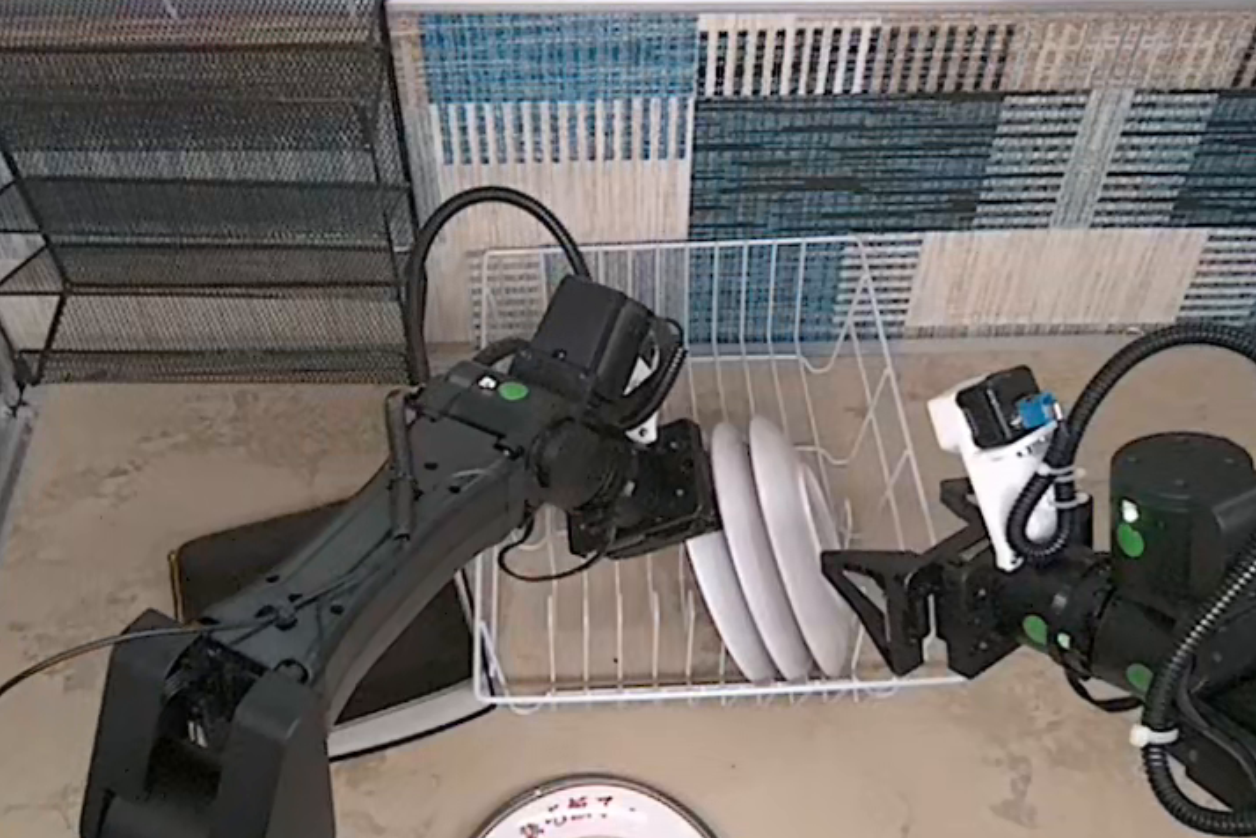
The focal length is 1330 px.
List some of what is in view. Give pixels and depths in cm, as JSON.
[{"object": "black mesh shelf rack", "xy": [101, 159], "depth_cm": 109.7}]
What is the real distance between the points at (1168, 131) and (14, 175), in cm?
94.2
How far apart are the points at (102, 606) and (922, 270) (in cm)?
76.1
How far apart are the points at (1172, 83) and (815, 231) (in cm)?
30.5
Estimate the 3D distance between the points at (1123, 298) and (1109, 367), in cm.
68.8
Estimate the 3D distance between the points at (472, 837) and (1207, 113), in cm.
81.6
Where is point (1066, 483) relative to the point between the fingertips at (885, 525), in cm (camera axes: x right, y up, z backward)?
6.0, 2.4, 12.1
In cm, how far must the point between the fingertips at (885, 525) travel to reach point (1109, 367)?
17.9
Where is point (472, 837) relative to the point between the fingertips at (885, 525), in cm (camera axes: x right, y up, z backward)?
-24.8, -21.8, -16.1
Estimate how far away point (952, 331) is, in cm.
126.6
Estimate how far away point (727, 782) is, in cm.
95.4
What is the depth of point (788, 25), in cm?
102.2
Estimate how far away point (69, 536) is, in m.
1.11
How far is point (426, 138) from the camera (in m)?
1.09
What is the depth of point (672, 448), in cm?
82.8
